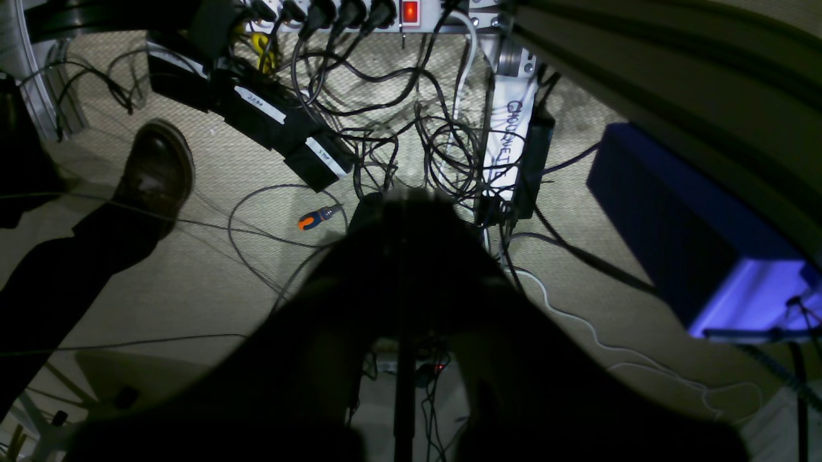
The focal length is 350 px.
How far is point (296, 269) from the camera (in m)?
0.862
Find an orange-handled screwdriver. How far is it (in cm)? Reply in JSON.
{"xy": [318, 218], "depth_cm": 76.4}
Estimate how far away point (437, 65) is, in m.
0.593
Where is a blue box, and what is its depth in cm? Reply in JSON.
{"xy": [674, 212], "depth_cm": 14.5}
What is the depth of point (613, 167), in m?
0.191
